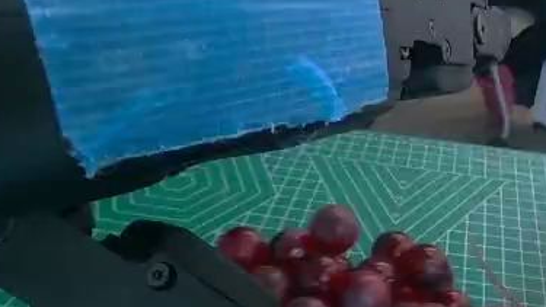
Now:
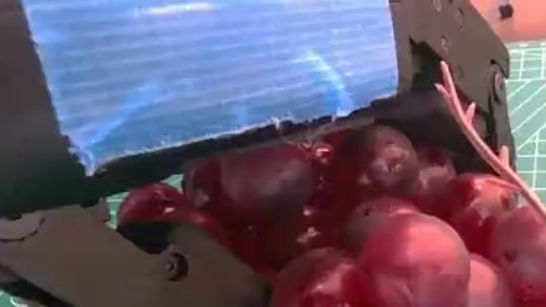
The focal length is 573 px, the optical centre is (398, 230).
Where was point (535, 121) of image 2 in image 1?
[462, 207]
